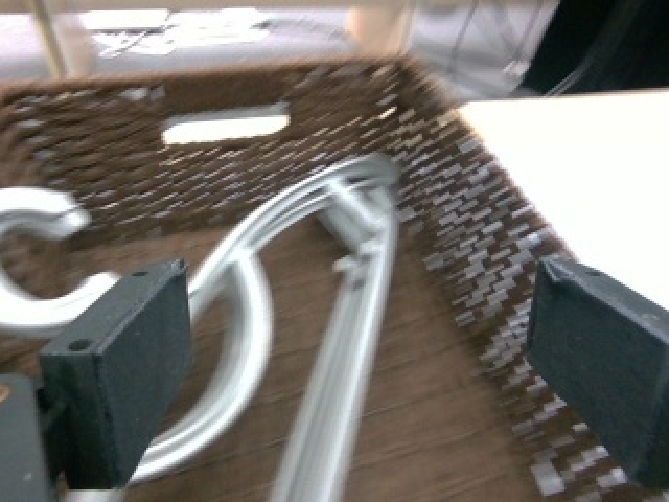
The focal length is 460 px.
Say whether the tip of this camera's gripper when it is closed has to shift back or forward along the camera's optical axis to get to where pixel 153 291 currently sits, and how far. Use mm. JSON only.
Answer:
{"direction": "back", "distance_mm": 31}

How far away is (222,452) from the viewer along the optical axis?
0.24 metres

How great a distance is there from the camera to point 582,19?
1.38m

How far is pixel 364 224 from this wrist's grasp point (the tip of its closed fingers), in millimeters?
210

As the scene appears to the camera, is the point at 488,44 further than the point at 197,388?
Yes

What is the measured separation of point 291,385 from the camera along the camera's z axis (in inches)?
10.66

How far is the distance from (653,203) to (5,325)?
51.1 cm

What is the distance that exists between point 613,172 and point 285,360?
391 mm

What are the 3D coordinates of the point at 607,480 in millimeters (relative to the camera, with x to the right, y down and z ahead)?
(121, 102, 203)

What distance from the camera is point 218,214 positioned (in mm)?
355

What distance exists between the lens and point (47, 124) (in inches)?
10.47

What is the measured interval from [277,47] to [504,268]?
81.43 inches

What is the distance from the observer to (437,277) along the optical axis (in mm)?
323

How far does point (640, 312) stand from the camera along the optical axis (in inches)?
2.94

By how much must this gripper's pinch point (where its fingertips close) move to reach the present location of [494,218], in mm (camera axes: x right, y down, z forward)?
(82, -26, 140)

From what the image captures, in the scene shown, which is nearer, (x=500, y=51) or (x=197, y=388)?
(x=197, y=388)

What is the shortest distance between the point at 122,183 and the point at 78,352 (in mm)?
278

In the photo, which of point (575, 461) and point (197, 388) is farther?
point (197, 388)

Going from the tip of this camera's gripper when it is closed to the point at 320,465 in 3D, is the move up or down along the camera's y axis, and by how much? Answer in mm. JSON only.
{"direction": "down", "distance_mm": 103}

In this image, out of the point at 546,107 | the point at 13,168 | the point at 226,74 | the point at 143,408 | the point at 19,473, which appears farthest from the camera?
the point at 546,107

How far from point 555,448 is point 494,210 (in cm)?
12.7

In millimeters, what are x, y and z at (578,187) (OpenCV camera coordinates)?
(234, -61, 440)

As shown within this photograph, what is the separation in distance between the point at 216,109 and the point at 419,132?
13.8cm

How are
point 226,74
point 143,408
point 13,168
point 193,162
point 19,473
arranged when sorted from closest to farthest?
point 19,473, point 143,408, point 13,168, point 226,74, point 193,162

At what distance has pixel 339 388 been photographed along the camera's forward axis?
0.27 metres

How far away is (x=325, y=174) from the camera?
0.32m

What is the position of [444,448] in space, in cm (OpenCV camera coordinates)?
(6.2, 11.1, 25.6)
